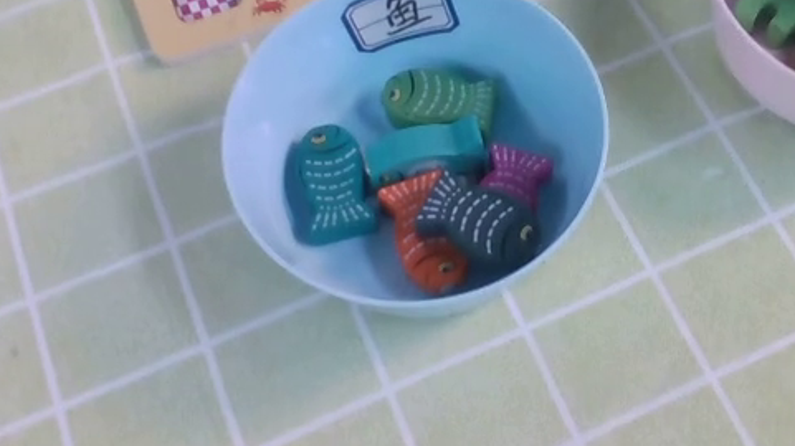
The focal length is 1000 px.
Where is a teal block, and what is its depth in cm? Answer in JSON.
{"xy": [430, 151], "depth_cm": 32.4}
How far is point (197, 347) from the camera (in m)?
0.31
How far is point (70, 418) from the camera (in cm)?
30.0
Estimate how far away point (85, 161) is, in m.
0.34
